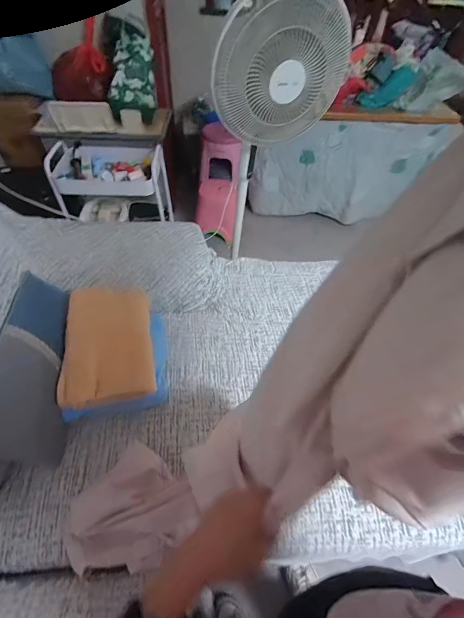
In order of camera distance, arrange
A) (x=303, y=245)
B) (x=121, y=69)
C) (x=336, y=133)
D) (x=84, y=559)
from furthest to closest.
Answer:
(x=303, y=245), (x=336, y=133), (x=121, y=69), (x=84, y=559)

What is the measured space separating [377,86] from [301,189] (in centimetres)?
73.8

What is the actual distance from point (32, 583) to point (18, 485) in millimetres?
227

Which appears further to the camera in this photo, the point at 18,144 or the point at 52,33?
the point at 18,144

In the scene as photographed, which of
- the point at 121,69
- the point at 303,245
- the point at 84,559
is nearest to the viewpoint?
the point at 84,559

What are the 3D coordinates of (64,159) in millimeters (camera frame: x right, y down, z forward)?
(-740, -662, 1415)

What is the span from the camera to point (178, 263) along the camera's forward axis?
1.272 m

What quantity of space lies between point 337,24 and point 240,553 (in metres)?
1.175

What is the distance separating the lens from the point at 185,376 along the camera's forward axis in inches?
41.76

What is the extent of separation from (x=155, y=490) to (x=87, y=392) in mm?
318

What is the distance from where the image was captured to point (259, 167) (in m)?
2.205

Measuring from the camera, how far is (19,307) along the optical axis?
3.435 ft

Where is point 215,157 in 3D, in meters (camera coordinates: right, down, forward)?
(-0.117, -1.050, 2.210)

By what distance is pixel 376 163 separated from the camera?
2.195 m

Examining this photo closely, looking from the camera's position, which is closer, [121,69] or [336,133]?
[121,69]

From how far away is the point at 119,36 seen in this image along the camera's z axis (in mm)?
1521

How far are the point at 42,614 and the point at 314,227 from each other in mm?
2516

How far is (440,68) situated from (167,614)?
103.49 inches

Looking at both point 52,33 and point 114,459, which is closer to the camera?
point 114,459

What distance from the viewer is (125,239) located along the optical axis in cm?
131.0

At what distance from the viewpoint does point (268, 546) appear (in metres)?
0.328

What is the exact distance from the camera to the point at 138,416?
98.8cm

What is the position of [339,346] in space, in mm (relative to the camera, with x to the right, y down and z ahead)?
(129, 45, 385)
